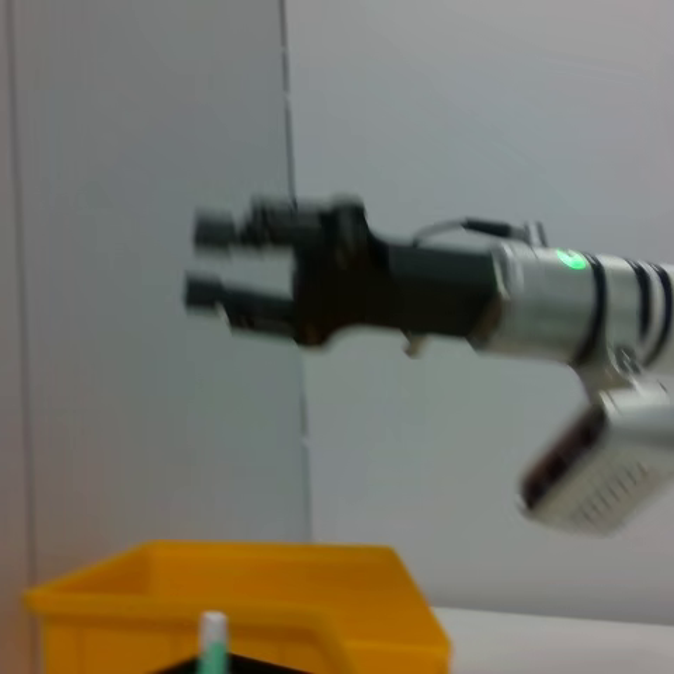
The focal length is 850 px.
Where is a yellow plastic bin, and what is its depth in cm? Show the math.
Location: (358, 611)
Edges: (30, 608), (427, 608)
Size in the image = 427 - 30 = 397 px
Actual size: about 23.9 cm
Distance = focal length * actual size / size in the image = 850 * 23.9 / 397 = 51.2 cm
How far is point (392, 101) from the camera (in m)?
0.869
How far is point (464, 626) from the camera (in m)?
0.760
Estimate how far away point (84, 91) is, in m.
0.630
